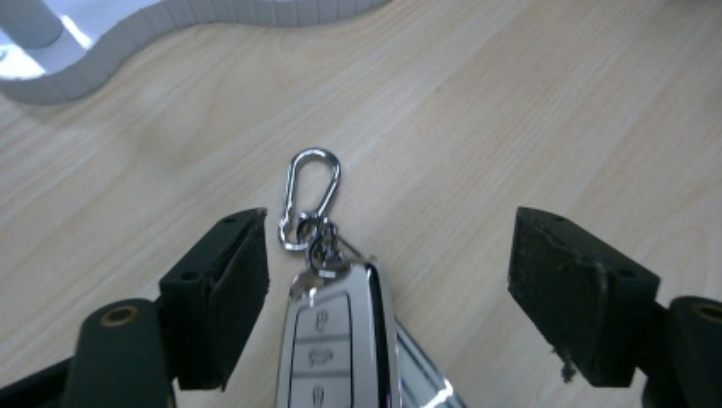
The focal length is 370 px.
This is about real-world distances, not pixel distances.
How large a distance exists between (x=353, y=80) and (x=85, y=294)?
0.460ft

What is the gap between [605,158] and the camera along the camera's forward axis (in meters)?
0.17

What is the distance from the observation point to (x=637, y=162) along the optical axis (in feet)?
0.56

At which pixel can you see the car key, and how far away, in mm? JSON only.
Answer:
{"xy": [341, 335], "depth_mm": 113}

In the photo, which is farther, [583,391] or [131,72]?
[131,72]

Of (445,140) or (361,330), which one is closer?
(361,330)

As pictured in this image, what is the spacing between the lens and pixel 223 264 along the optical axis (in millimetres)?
72

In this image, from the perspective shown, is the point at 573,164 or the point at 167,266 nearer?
the point at 167,266

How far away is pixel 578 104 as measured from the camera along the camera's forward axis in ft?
0.59

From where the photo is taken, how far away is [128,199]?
148mm

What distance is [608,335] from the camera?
65mm

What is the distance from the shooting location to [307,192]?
0.15 metres

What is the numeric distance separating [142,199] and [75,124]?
4.9cm

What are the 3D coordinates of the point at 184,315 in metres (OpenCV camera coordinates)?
(-0.031, 0.019, 0.064)

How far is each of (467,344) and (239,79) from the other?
0.15 metres

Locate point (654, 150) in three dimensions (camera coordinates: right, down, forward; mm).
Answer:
(138, -25, 172)

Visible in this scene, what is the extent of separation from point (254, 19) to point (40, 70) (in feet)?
0.30

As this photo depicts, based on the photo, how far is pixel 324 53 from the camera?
18.0 centimetres
